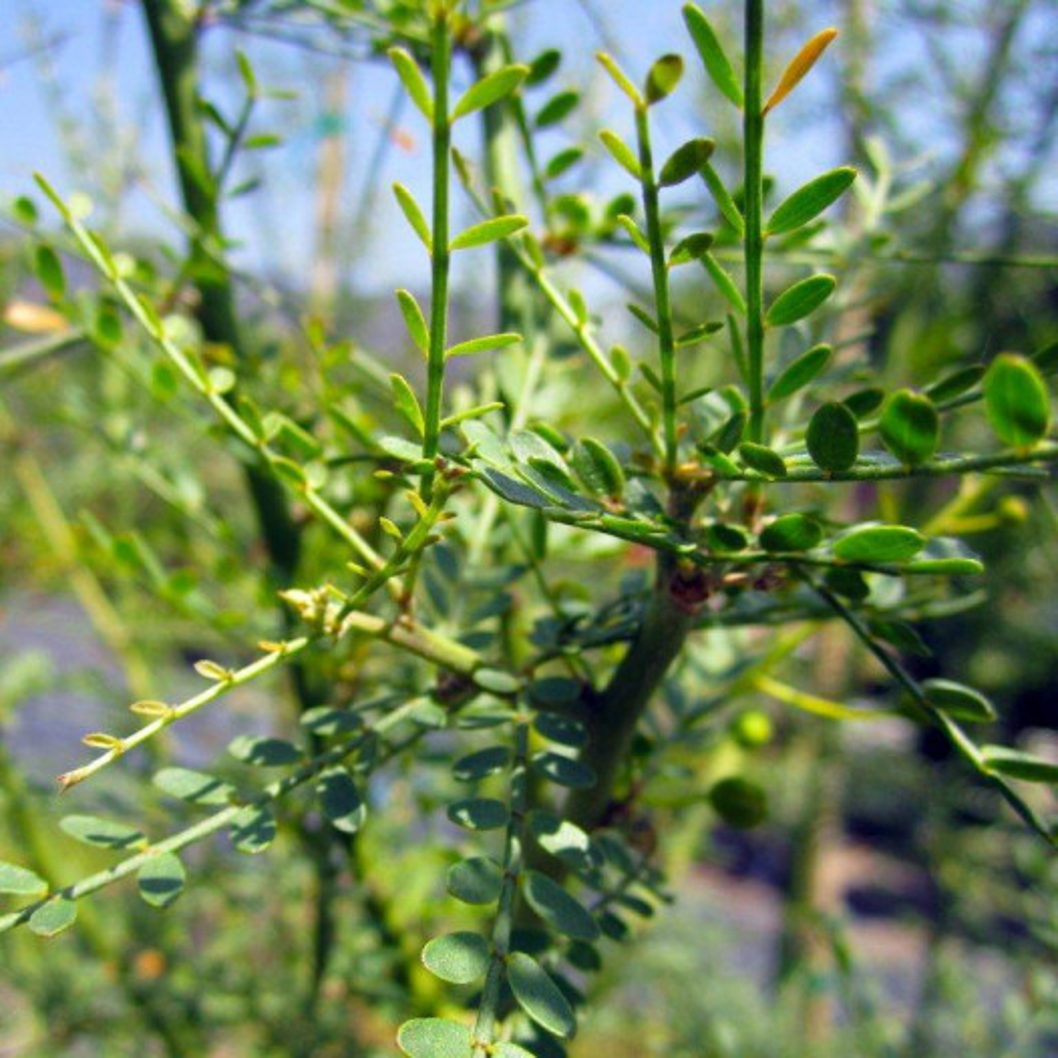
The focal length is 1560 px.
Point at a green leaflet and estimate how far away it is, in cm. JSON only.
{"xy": [879, 544], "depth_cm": 13.4}
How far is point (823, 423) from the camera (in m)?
0.13
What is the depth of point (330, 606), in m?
0.15
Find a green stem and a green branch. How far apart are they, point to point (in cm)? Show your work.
Green stem: pixel (439, 246), depth ≈ 12.3 cm
Green branch: pixel (656, 276), depth ≈ 13.6 cm
Offset across the image ≈ 1.8 cm
Depth offset = 13.6 - 12.3 = 1.3 cm
Straight-line distance = √(offset across the image² + depth offset²) = √(1.8² + 1.3²) = 2.2 cm
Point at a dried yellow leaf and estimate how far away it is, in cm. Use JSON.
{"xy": [799, 67], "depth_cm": 13.3}
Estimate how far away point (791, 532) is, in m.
0.14
